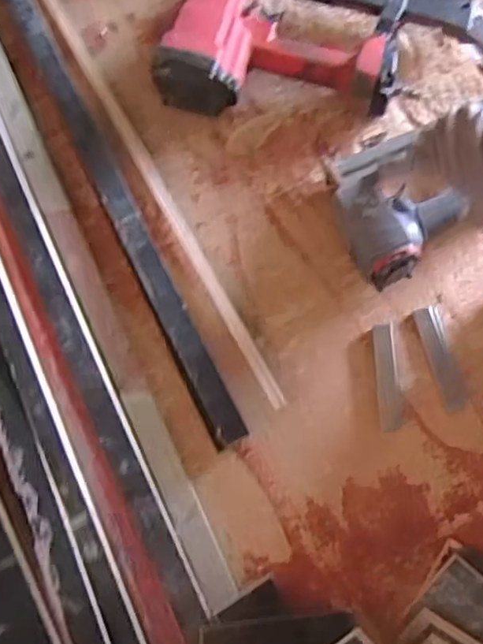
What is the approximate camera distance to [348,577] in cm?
56.0

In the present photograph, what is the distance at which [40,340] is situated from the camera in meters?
0.632

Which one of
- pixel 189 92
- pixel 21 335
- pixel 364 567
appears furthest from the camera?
pixel 189 92

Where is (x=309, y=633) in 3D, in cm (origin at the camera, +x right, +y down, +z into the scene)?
(6.3, 29.1, 53.4)

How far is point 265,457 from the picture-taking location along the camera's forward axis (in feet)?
1.986

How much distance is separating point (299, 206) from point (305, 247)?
0.049 metres

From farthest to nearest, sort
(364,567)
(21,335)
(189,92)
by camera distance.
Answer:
(189,92) → (21,335) → (364,567)

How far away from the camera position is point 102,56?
75.7 cm

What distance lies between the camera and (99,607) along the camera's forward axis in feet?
1.782

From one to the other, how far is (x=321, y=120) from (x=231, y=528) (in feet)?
1.571

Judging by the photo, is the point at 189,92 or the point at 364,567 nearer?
the point at 364,567

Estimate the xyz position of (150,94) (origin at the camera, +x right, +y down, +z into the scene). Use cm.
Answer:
(-10.5, -26.7, 73.9)

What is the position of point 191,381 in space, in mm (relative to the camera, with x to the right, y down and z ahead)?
(-48, 60, 601)

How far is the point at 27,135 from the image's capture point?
71.1cm

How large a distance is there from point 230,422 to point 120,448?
0.111 meters

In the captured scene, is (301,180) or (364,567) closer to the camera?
(364,567)

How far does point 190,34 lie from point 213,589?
0.574 metres

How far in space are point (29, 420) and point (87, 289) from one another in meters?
0.149

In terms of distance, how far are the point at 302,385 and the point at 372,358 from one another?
80 millimetres

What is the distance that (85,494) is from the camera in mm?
574

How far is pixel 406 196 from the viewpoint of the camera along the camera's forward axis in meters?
0.646

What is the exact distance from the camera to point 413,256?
0.591 m
